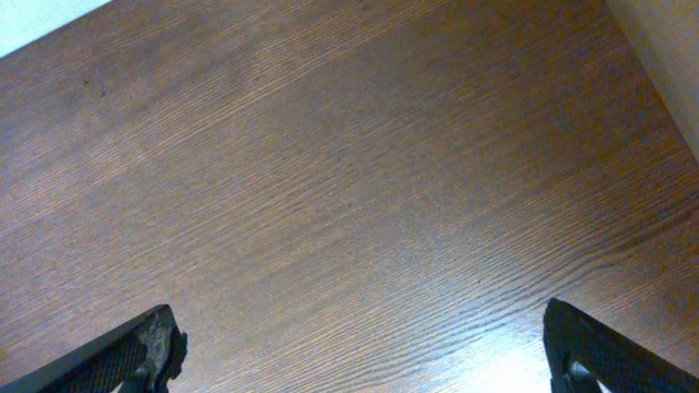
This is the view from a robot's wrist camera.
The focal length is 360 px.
(1) What is the distance between the camera and point column 347, row 69? Measure in cm. Just the number.
Solution: 31.8
(2) how far away is point column 631, row 26 from the camera in this shot
Measure in cm. Just the number.
Solution: 30.7
(3) Give me the range from the camera to point column 634, row 126. Measure in cm. Just the number.
Solution: 30.6
